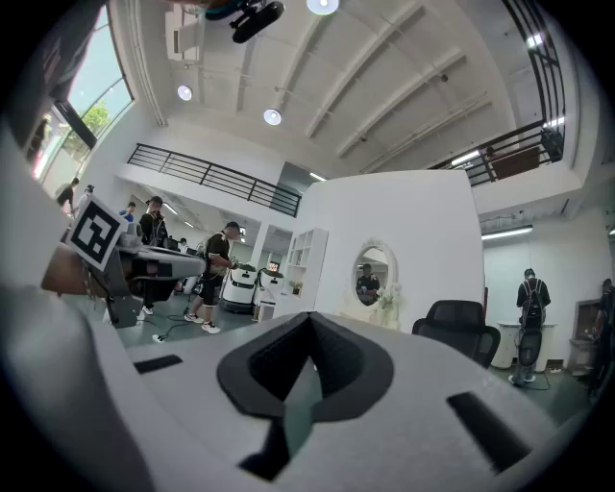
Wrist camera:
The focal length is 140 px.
Q1. For this image, determine the depth of the point at <430, 314>. Give it in m. Just the number.
A1. 0.63

Q2. the depth at the point at <390, 147> (m)? Just the number.
A2. 4.08

Q3. Estimate the camera's range to the point at <313, 215>. Give it in m. Just the number.
A3. 3.12

Q4. Depth to the point at <416, 139>, please. Give it in m. Just the number.
A4. 3.28

Q5. At what distance from the camera does the point at <423, 282> appear (m)? Just the number.
A5. 0.82

Q6. Need depth of the point at <228, 130> from the camera. Give it in m. Just the number.
A6. 3.90

